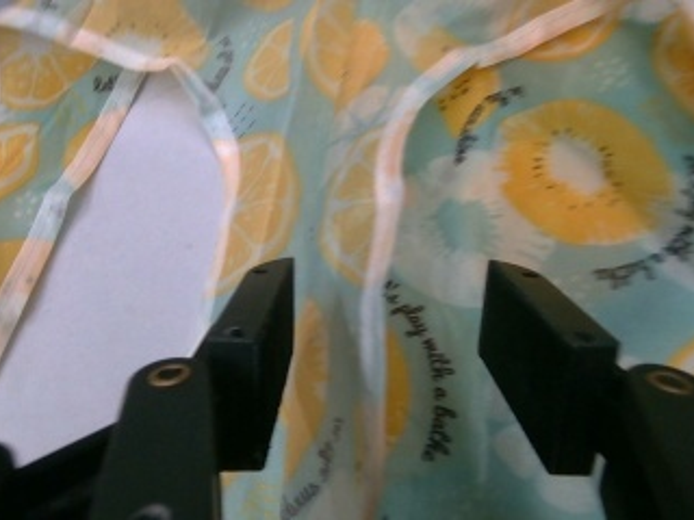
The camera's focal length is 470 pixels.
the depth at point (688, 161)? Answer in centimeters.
In this image, the depth of point (688, 161) is roughly 12.4cm.
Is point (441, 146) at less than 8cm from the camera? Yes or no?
no
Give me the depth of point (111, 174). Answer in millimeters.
Point (111, 174) is at a depth of 159mm.
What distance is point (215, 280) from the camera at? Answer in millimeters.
The distance between the lens and point (215, 280) is 137mm.
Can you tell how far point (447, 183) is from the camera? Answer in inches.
From where the picture was taken, point (447, 183) is about 5.3in away.
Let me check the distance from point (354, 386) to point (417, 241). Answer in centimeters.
Straight-line distance, point (354, 386) to point (417, 241): 4.2cm.
